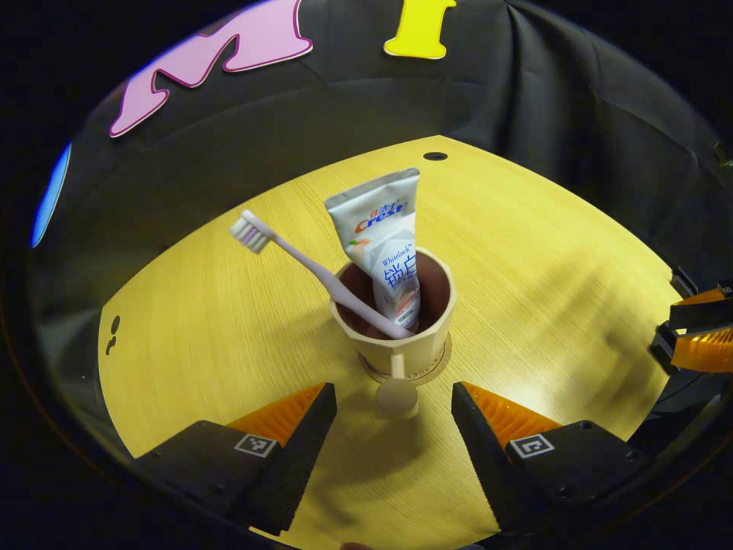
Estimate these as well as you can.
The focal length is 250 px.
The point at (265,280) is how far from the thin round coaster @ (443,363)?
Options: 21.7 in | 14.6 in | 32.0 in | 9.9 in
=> 9.9 in
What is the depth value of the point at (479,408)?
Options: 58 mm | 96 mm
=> 96 mm
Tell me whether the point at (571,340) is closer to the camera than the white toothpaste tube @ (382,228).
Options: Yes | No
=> No
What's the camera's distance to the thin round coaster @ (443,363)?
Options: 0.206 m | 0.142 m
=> 0.206 m
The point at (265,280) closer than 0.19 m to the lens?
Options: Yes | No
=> No
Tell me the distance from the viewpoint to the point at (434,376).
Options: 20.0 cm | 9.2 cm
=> 20.0 cm
